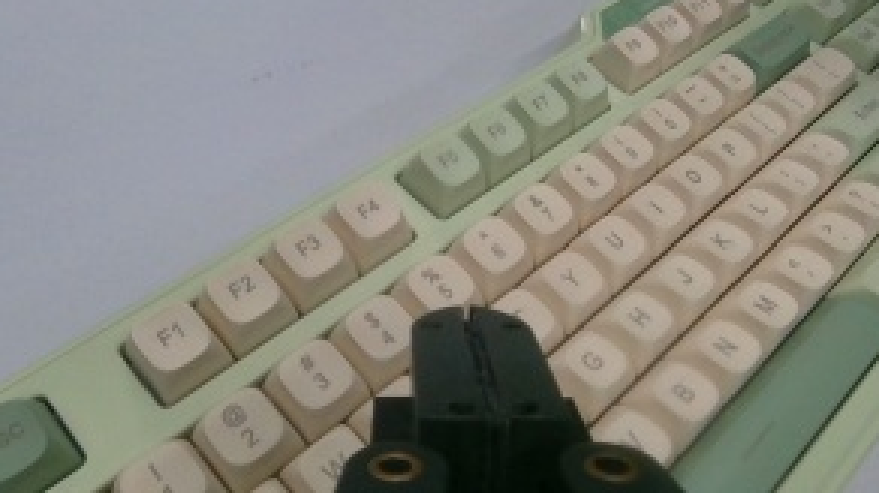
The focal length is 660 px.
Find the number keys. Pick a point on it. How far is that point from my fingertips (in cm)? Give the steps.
Where the fingertips would meet: at (453, 368), depth ≈ 11.4 cm
Number keys: at (338, 365), depth ≈ 14.5 cm
Forward = object depth - fingertip depth = 14.5 - 11.4 = 3.1 cm
Right of the fingertips ≈ -2.3 cm
Down from the fingertips ≈ 0.1 cm
Total distance = √(forward² + right² + down²) = √(3.1² + (-2.3)² + 0.1²) = 3.9 cm
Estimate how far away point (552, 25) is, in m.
0.281
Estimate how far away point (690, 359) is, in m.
0.156
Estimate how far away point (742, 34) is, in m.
0.233
